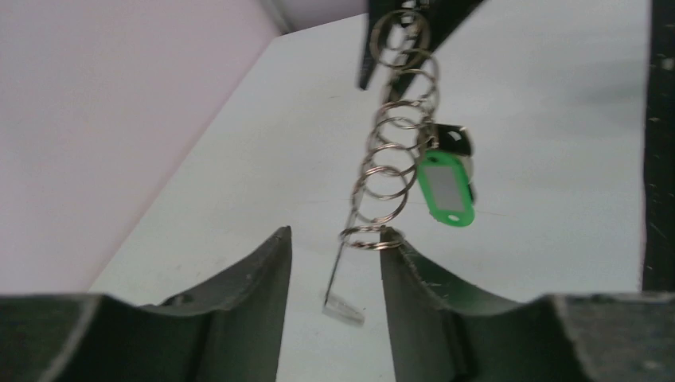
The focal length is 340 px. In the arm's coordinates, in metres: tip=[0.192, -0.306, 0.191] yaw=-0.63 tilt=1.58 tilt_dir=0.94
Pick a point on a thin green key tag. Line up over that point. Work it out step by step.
Thin green key tag: pixel (442, 171)
Going straight down, the gripper lands at: (444, 348)
Error right in the image ≈ 0.049 m
Error up in the image ≈ 0.021 m
Image right, in the arm's axes = (cos(yaw), sin(yaw)) = (cos(-0.63), sin(-0.63)) = (0.808, -0.589)
Image up, in the arm's axes = (-sin(yaw), cos(yaw)) = (0.589, 0.808)
Move = error right · image right + error up · image up = 0.049 · (0.808, -0.589) + 0.021 · (0.589, 0.808) = (0.052, -0.012) m
Goal = tip + move = (0.192, -0.306) + (0.052, -0.012) = (0.244, -0.318) m
Distance to move = √(0.052² + (-0.012)²) = 0.053 m
Lined up before the move (within 0.02 m)? 0.053 ≥ 0.02, so no
